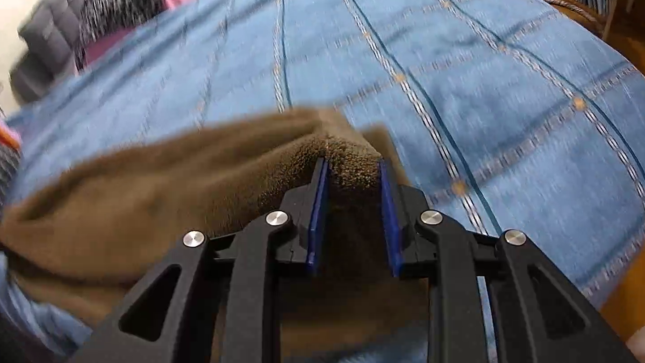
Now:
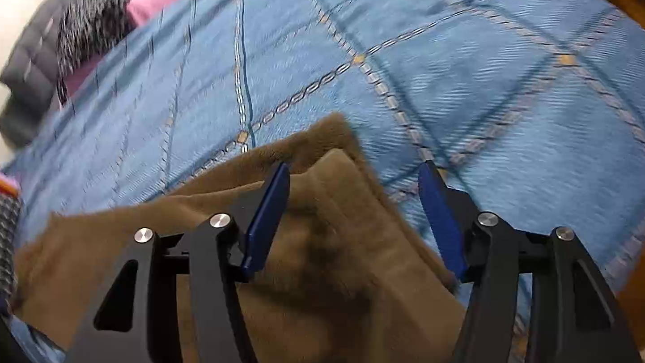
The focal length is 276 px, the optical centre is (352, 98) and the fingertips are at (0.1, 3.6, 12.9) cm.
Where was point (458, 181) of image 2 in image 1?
[478, 196]
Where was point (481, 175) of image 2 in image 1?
[498, 192]
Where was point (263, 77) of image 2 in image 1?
[304, 81]
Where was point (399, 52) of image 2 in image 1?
[436, 77]
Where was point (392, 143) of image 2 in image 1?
[425, 156]
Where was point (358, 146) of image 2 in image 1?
[396, 155]
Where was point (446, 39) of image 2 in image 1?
[478, 71]
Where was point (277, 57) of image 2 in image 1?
[318, 64]
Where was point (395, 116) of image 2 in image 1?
[429, 133]
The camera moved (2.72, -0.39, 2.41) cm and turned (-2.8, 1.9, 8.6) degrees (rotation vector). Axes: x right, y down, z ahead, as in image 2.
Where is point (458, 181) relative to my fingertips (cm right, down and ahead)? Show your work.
Same point in image 1: (478, 196)
Lens distortion: too large to triangulate
Depth by eye ≈ 15.3 cm
Right of the camera ≈ 6.4 cm
Down from the camera ≈ 5.0 cm
Offset = (right, down, depth) - fingertips = (6.4, 5.0, 15.3) - (0.1, 3.6, 12.9) = (6.3, 1.4, 2.4) cm
Between the fingers? no
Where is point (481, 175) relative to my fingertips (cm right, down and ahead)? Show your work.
Same point in image 1: (498, 192)
Lens distortion: too large to triangulate
Depth by eye ≈ 14.9 cm
Right of the camera ≈ 7.8 cm
Down from the camera ≈ 4.6 cm
Offset = (right, down, depth) - fingertips = (7.8, 4.6, 14.9) - (0.1, 3.6, 12.9) = (7.7, 1.0, 2.0) cm
Between the fingers? no
